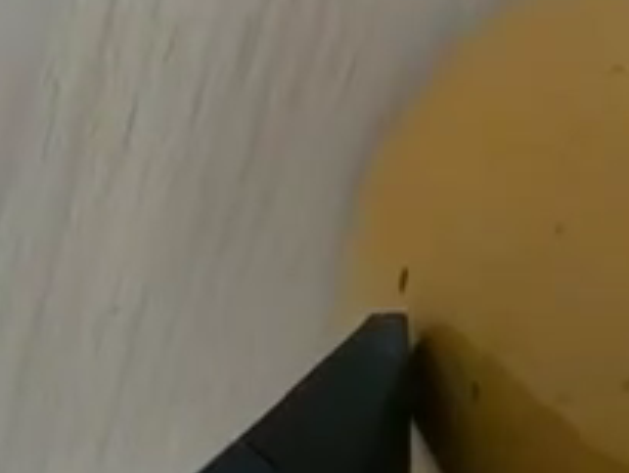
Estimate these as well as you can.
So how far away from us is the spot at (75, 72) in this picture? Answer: The spot at (75, 72) appears at a camera distance of 179 millimetres.
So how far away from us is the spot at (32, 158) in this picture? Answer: The spot at (32, 158) appears at a camera distance of 184 millimetres.
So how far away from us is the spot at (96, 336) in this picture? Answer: The spot at (96, 336) appears at a camera distance of 201 millimetres.
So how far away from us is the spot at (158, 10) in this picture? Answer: The spot at (158, 10) appears at a camera distance of 178 millimetres.
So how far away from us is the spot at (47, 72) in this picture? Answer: The spot at (47, 72) appears at a camera distance of 178 millimetres.
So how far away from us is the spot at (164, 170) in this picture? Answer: The spot at (164, 170) appears at a camera distance of 190 millimetres.
